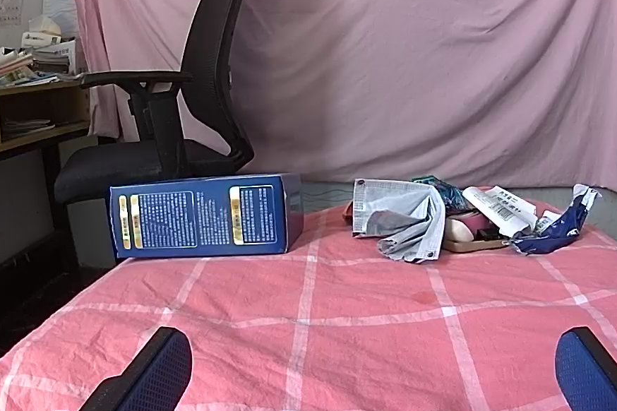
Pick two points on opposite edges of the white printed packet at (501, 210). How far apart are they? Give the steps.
True span ≈ 8.6 cm
Opposite edges: (464, 190), (533, 229)
Span in the image = √((533 - 464)² + (229 - 190)²) = 79 px
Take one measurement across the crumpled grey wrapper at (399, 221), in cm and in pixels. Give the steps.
True span ≈ 9.4 cm
Opposite edges: (352, 218), (445, 224)
Span in the image = √((445 - 352)² + (224 - 218)²) = 93 px
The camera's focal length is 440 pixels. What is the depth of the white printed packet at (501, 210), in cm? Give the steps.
Distance = focal length × true span / span in the image = 440 × 8.6 / 79 = 47.9 cm
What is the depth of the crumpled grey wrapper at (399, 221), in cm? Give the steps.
Distance = focal length × true span / span in the image = 440 × 9.4 / 93 = 44.5 cm
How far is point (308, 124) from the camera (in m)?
1.288
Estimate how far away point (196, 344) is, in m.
0.262
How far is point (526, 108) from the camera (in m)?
1.257
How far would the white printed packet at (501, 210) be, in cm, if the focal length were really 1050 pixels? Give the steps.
Distance = focal length × true span / span in the image = 1050 × 8.6 / 79 = 114.3 cm
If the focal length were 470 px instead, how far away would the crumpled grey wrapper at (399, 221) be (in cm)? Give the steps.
Distance = focal length × true span / span in the image = 470 × 9.4 / 93 = 47.5 cm
